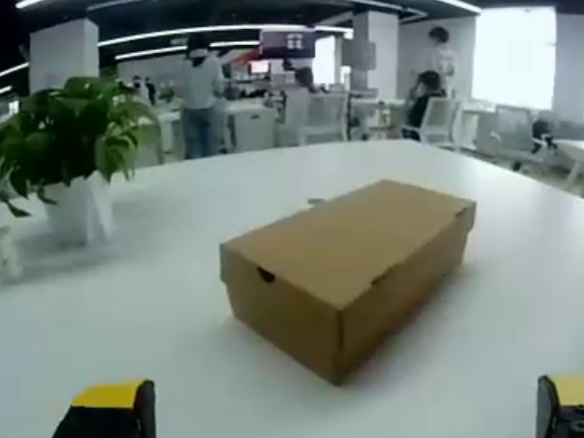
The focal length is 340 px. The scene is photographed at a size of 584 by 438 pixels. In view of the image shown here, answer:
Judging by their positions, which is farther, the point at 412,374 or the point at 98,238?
the point at 98,238

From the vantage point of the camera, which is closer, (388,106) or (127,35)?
(388,106)

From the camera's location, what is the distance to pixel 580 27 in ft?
9.90

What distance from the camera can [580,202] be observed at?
655mm

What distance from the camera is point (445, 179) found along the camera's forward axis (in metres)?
0.82

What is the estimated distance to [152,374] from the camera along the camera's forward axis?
289 mm

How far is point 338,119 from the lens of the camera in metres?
3.20

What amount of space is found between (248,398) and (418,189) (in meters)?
0.36

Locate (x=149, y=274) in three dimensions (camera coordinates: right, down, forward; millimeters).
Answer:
(-211, 77, 463)

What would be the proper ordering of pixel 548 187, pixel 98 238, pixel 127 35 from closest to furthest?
pixel 98 238 < pixel 548 187 < pixel 127 35

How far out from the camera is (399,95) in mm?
6524

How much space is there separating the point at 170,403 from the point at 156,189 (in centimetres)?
68.7

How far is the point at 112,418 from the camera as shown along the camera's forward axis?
3.00 inches

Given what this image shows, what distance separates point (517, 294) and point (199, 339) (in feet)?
1.28

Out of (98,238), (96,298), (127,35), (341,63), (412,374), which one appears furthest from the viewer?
(127,35)

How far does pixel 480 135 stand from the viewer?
12.412ft

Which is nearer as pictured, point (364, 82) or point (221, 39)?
point (364, 82)

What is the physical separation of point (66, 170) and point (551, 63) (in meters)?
5.82

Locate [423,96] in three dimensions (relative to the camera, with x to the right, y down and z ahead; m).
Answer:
(1.264, -1.238, 3.048)

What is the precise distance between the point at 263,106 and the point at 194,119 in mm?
880

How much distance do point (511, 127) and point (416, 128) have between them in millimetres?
1262

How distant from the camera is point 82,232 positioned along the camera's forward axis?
0.56 meters

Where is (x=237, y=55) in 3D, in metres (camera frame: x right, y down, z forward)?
(-1.207, -3.358, 6.386)
